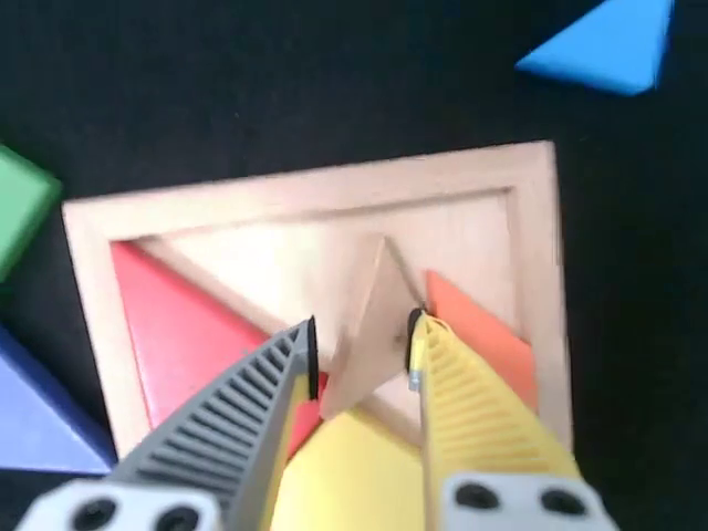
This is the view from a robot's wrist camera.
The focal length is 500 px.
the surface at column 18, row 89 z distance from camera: 0.12 meters
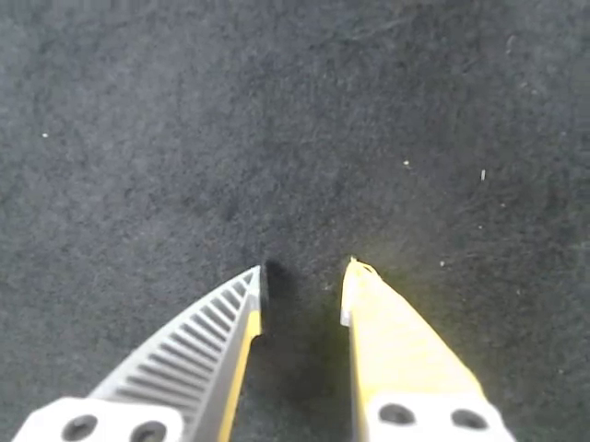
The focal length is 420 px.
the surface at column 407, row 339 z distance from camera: 0.10 meters
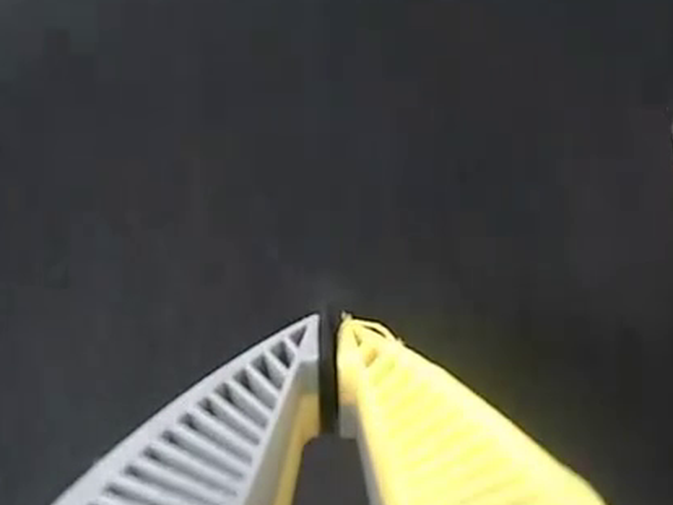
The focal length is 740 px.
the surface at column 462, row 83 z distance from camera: 0.19 meters
